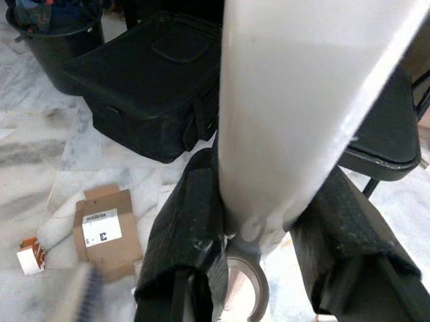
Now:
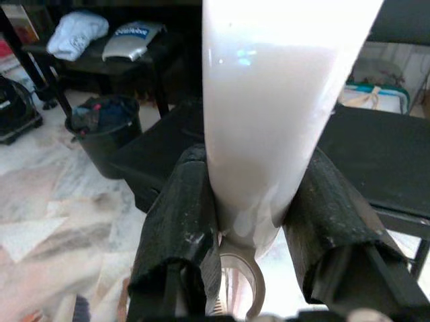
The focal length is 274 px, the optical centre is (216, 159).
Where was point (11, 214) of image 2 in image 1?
out of view
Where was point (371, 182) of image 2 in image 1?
hidden
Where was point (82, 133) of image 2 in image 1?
[29, 31]
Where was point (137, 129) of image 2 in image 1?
[98, 37]
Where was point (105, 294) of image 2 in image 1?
[56, 211]
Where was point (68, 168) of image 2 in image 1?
[15, 76]
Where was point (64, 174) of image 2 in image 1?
[10, 82]
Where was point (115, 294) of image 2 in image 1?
[67, 211]
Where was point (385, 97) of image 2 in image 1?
hidden
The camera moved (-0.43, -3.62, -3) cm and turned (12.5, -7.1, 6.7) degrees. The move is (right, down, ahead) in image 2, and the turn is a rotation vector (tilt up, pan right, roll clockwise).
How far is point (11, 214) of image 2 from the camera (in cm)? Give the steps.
Match in image 1: out of view, so can't triangulate
Depth by eye ≈ 105.6 cm
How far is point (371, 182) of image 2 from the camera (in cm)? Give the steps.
Match in image 1: hidden, so can't triangulate
Depth by eye ≈ 50.8 cm
